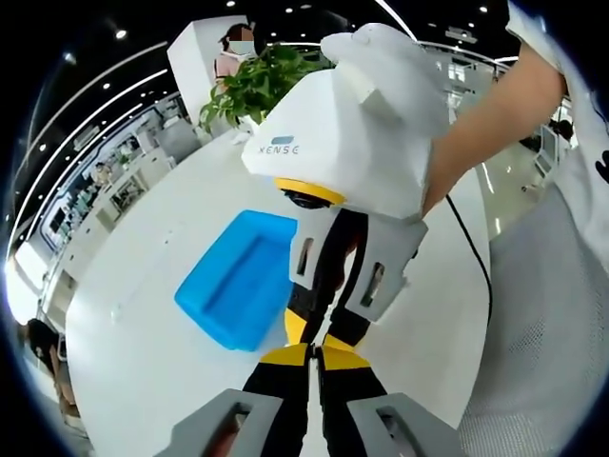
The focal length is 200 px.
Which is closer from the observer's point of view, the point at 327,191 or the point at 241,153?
the point at 327,191

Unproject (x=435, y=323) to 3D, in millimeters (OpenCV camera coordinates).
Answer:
(135, 85, 188)

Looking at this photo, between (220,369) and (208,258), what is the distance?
144 mm

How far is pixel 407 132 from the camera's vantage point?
6.1cm

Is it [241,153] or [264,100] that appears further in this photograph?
[241,153]

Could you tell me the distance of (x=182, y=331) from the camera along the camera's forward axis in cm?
22.9

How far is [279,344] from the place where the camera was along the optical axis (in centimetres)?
20.7

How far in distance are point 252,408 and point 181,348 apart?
25.6 centimetres

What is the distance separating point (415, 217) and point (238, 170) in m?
0.540

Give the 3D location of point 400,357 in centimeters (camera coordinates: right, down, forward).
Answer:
(8.7, 11.4, 17.4)

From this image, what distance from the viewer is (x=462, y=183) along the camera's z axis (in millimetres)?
327

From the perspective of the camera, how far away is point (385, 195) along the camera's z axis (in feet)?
0.223

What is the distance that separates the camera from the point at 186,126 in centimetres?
175.7

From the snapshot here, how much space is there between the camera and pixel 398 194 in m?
0.069

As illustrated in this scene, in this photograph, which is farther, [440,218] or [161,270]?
[161,270]

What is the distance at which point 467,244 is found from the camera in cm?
24.0

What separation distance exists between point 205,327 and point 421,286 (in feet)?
0.820

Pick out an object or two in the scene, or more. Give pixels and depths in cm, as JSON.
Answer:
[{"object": "potted plant", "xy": [262, 86], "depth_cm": 36.6}, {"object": "container", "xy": [233, 287], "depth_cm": 26.1}]
